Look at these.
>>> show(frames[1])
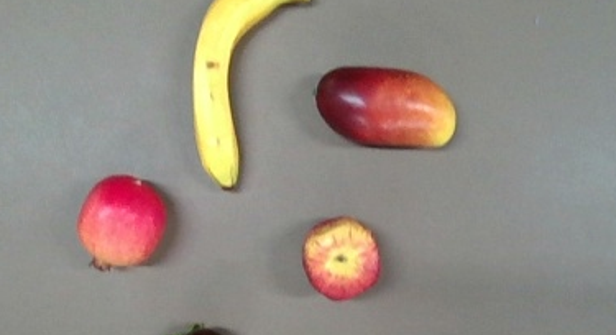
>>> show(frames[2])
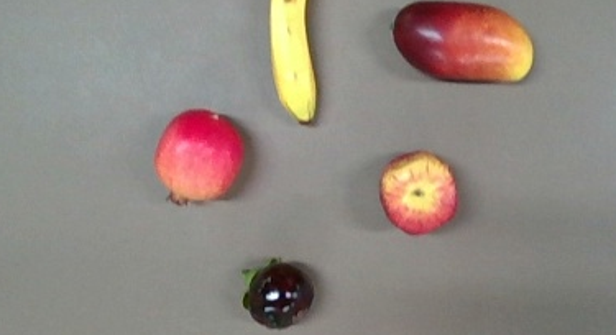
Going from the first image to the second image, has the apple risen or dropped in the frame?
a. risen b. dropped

a.

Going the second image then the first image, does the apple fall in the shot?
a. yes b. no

a.

